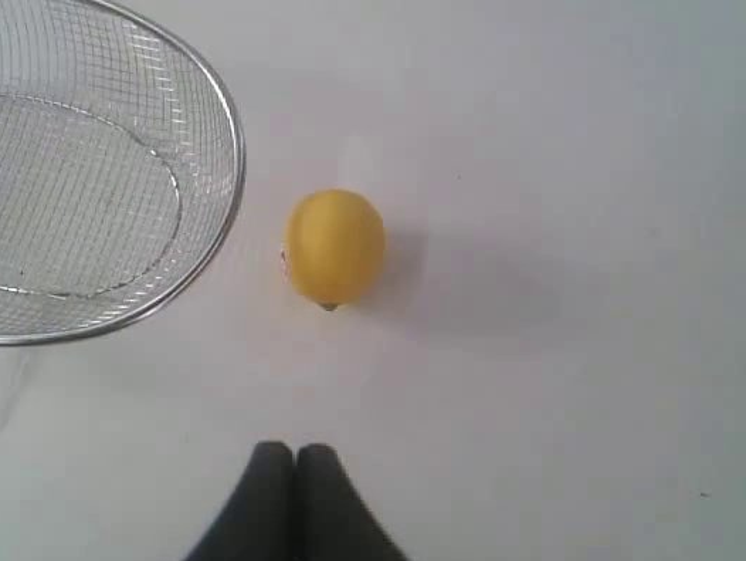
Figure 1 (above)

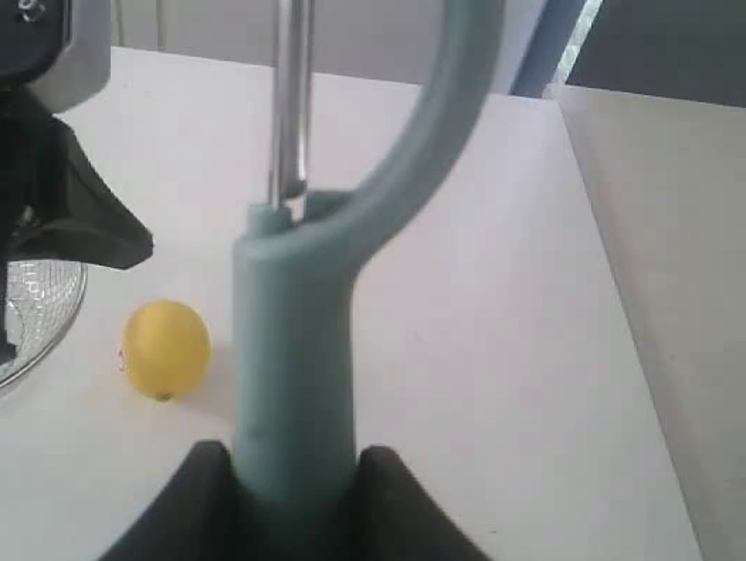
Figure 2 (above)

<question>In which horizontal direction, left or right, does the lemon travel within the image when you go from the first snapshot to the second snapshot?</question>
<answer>left</answer>
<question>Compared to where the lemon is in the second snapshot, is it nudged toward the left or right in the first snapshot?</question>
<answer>right</answer>
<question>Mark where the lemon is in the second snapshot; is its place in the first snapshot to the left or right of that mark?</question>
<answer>right</answer>
